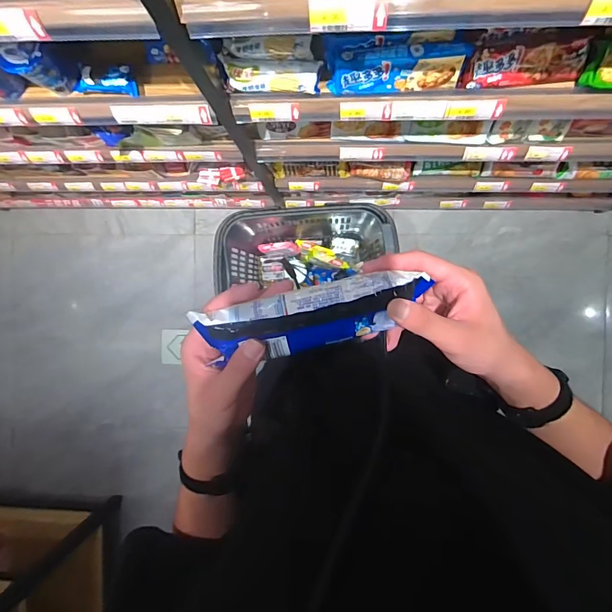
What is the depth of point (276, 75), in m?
0.662
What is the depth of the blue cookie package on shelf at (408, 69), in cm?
64.7
